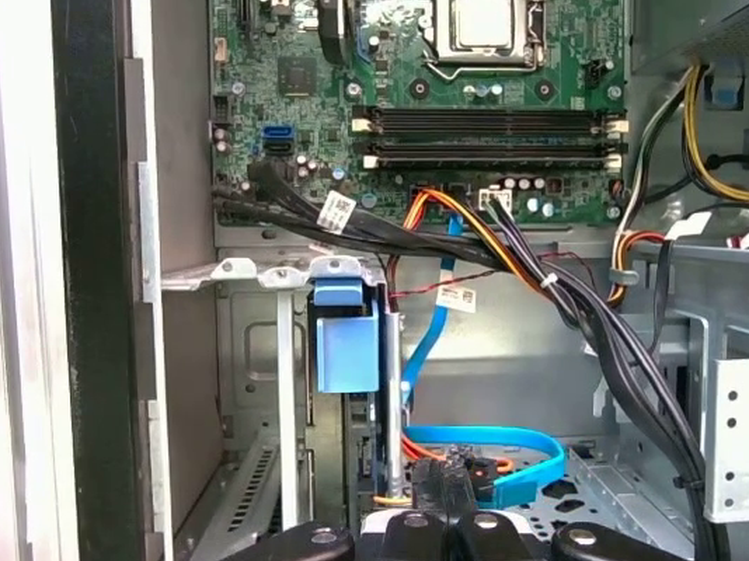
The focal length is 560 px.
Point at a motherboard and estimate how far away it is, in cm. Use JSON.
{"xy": [399, 58], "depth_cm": 32.5}
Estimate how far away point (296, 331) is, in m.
0.20
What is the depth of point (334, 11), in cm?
25.4
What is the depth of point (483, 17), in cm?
32.2
